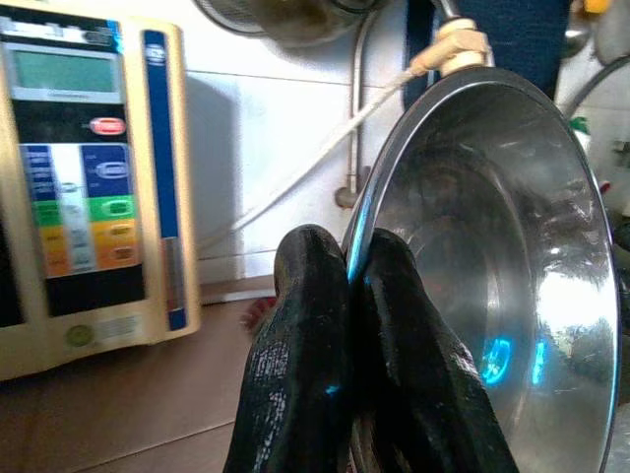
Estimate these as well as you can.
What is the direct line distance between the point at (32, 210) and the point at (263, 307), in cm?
Looks like 27.1 centimetres.
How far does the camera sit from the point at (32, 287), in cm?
Around 29.1 centimetres.
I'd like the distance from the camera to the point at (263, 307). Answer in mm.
It's about 489 millimetres away.
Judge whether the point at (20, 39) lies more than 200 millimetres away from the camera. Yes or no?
Yes
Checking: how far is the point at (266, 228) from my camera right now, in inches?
Close to 22.1 inches.
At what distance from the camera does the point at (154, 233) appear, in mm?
About 329 millimetres from the camera.
